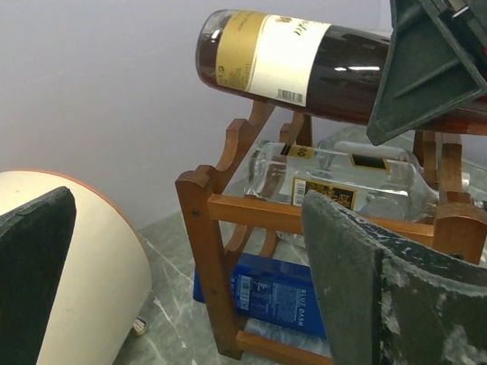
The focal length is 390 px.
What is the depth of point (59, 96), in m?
0.56
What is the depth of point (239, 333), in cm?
45.3
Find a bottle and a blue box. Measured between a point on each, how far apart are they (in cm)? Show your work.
Bottle: at (300, 63), depth ~ 29.5 cm
Blue box: at (271, 283), depth ~ 44.8 cm
Difference in the image plane ~ 21.9 cm
Depth difference = 44.8 - 29.5 = 15.3 cm
Total distance = sqrt(difference in the image plane**2 + depth difference**2) = sqrt(21.9**2 + 15.3**2) = 26.7 cm
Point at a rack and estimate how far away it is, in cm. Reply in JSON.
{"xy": [454, 232], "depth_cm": 25.8}
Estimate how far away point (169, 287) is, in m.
0.58
